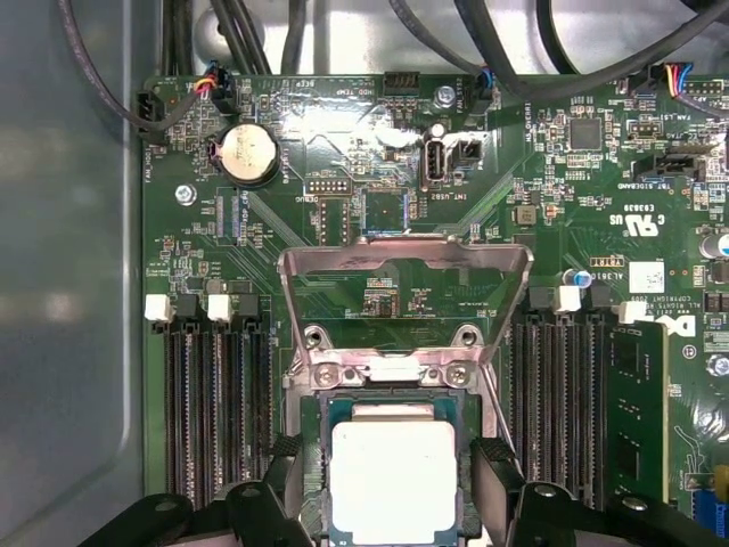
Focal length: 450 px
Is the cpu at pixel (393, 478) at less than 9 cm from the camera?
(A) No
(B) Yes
(A) No
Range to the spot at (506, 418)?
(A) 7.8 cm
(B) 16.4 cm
(B) 16.4 cm
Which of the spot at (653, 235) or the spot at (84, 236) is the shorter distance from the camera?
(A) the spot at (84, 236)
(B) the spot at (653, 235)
(A) the spot at (84, 236)
